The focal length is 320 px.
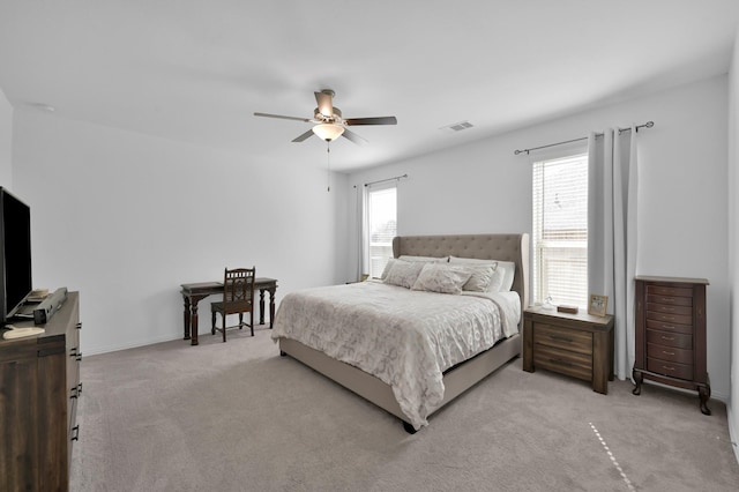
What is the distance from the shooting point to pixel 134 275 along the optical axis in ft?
13.3

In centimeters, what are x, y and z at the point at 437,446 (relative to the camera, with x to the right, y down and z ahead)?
(44, 130, 205)

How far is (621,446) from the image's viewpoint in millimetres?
2033

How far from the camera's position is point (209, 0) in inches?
71.9

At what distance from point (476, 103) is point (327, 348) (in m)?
2.80

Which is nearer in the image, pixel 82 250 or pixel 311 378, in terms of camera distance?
pixel 311 378

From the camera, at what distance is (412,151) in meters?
4.87

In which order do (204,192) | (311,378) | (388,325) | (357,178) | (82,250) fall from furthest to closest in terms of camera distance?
(357,178) → (204,192) → (82,250) → (311,378) → (388,325)

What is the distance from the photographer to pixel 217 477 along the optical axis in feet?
5.89

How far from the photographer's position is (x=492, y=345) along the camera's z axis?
3053 millimetres

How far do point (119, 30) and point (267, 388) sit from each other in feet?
9.55

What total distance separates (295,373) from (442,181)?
3.31 metres

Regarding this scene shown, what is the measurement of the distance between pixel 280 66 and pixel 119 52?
44.6 inches

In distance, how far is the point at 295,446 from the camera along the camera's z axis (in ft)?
6.80

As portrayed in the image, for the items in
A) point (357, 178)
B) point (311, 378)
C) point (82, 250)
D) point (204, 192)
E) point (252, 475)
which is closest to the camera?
point (252, 475)

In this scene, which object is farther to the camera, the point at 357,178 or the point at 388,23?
the point at 357,178

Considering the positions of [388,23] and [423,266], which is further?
[423,266]

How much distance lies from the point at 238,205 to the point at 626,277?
4971mm

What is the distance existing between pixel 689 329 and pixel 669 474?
1.28 m

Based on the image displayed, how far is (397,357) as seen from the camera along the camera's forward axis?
2281mm

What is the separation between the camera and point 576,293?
349cm

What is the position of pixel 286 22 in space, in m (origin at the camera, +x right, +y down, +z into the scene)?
(-0.52, -1.42, 2.02)

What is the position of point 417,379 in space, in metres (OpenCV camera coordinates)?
(0.33, 0.93, 2.21)
